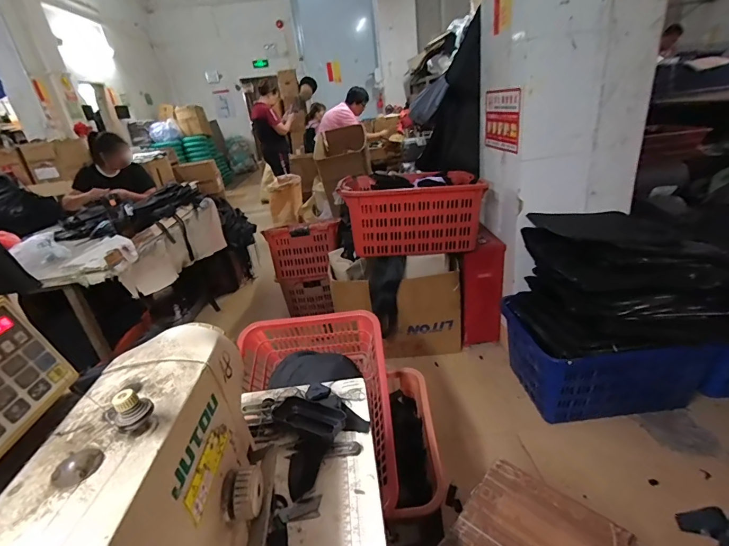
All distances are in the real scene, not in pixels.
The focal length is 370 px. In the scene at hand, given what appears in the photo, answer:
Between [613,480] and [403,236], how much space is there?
1.043m

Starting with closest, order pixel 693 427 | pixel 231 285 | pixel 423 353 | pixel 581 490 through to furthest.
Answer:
1. pixel 581 490
2. pixel 693 427
3. pixel 423 353
4. pixel 231 285

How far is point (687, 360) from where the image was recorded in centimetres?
121.8

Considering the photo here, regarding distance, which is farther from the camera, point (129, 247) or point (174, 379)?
point (129, 247)

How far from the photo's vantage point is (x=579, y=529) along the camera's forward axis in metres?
0.617

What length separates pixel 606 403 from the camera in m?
1.291

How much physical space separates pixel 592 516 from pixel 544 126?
1137 millimetres

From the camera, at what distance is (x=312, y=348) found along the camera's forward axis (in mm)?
1043

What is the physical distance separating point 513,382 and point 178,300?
2.084 meters

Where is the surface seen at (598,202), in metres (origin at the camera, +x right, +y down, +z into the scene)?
(0.879, -0.264, 1.395)

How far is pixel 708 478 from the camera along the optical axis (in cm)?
111.0

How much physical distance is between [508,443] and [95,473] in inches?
52.52

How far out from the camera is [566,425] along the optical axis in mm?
1280

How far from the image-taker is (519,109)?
128.7 centimetres

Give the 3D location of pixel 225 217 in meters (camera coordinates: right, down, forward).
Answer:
(-0.911, -0.368, 2.439)

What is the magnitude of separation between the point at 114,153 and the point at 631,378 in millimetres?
2703

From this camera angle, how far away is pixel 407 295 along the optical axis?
5.196 ft

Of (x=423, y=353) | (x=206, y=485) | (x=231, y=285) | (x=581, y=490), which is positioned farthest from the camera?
(x=231, y=285)

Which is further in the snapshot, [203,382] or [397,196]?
[397,196]

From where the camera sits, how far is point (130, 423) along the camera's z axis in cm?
25.5

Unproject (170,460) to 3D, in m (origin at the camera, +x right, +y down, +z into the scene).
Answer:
(-0.138, 0.134, 0.264)

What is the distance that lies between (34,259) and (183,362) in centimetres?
147.5

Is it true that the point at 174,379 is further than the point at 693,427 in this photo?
No
